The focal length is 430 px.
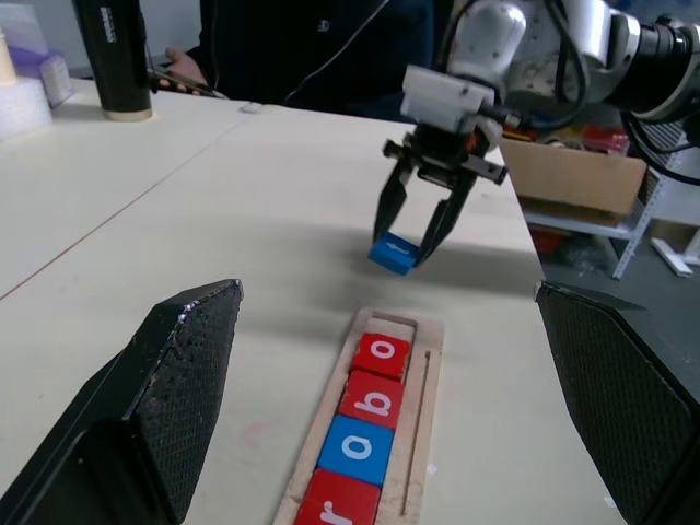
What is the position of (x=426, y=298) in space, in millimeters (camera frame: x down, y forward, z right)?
(27, 336, 56)

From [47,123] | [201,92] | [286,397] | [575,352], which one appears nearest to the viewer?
[575,352]

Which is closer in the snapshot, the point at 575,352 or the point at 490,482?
the point at 575,352

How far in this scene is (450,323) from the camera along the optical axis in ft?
1.030

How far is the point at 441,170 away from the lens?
320 mm

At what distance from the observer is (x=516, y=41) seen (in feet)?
0.893

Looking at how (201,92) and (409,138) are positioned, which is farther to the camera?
(201,92)

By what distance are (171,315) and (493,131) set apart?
0.847 feet

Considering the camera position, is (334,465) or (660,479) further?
(334,465)

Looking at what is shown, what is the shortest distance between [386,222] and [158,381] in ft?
0.925

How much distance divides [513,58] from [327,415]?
0.250 meters

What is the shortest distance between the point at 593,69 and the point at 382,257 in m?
0.190

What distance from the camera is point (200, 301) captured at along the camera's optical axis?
0.080 m

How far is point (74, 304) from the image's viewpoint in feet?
0.962

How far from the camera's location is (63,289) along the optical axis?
1.001 feet

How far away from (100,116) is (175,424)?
2.346 ft

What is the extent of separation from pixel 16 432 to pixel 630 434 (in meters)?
0.264

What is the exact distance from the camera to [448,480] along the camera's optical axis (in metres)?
0.211

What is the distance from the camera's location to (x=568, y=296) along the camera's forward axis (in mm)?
89

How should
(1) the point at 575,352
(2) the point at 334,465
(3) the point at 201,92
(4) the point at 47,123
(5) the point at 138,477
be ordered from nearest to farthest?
1. (5) the point at 138,477
2. (1) the point at 575,352
3. (2) the point at 334,465
4. (4) the point at 47,123
5. (3) the point at 201,92

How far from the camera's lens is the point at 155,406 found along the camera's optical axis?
0.204ft

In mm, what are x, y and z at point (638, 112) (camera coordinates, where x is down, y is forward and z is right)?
(-116, 330, 218)

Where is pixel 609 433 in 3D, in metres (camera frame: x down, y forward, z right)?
(0.030, 0.074, 0.044)
